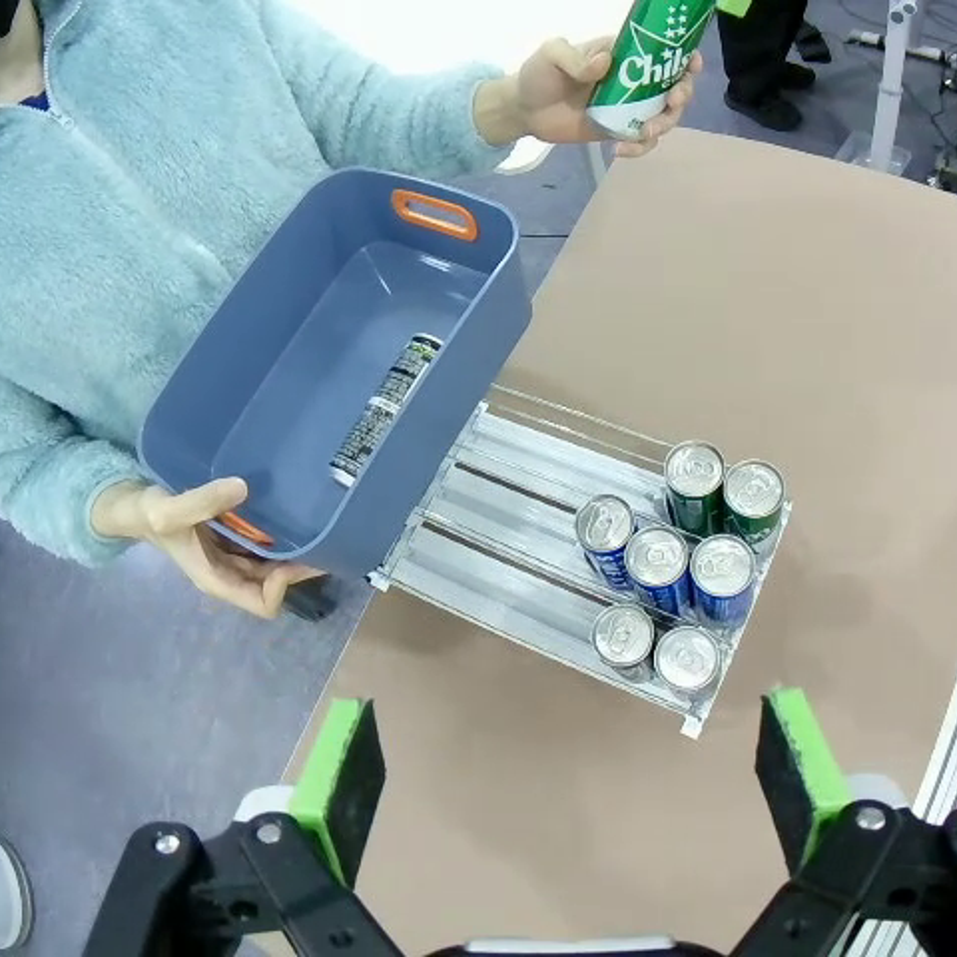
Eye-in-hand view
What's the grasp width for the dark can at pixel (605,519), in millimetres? 40 mm.
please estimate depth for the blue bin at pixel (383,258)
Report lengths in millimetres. 587 mm.
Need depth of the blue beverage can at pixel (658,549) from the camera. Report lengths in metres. 0.572 m.
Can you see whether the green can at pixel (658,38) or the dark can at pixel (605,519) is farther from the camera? The dark can.
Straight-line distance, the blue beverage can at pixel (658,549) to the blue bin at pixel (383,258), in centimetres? 34.1 cm.
